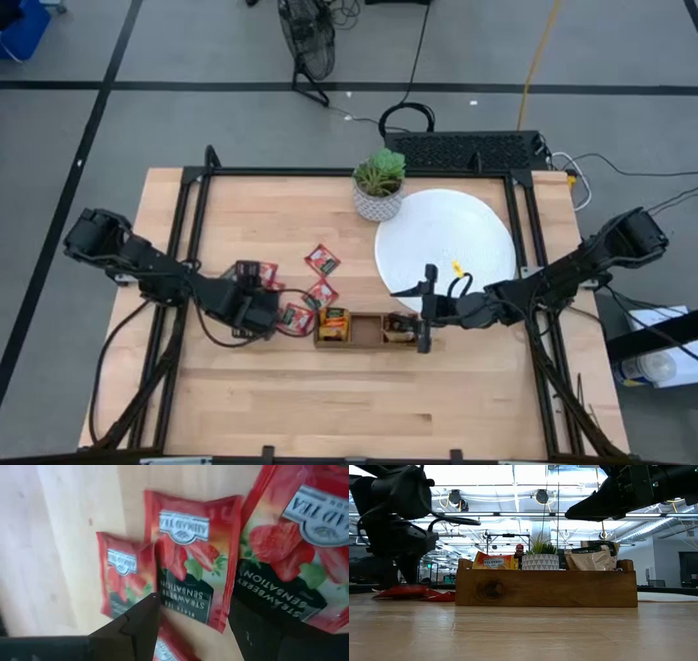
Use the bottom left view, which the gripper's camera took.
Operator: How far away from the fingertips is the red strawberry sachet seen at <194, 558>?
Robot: 2.7 cm.
